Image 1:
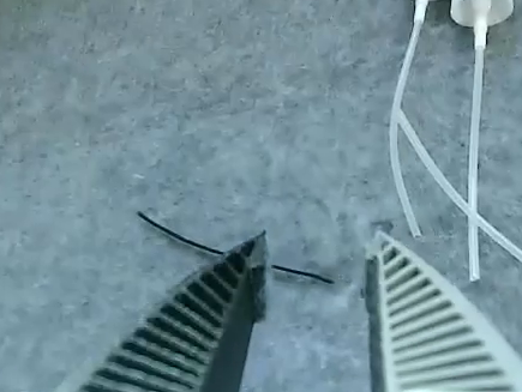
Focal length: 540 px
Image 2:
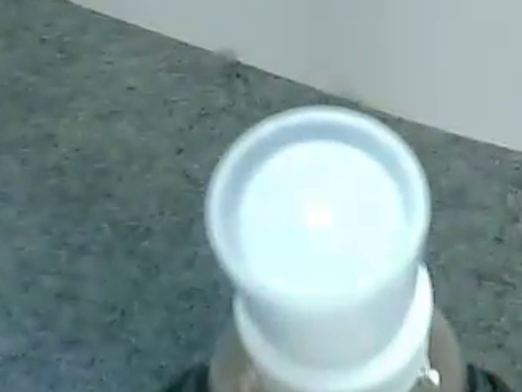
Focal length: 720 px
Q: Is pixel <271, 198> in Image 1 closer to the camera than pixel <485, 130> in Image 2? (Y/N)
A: Y
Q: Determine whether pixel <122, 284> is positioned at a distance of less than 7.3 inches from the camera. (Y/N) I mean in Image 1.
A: N
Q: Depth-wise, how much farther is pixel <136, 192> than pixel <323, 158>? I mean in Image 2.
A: roughly 9 inches
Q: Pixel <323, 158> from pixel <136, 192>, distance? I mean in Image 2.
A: roughly 10 inches
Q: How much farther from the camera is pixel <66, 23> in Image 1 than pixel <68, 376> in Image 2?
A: 4 inches
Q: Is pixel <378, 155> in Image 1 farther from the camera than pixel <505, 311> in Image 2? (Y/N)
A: N
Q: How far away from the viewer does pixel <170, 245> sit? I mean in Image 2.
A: roughly 11 inches
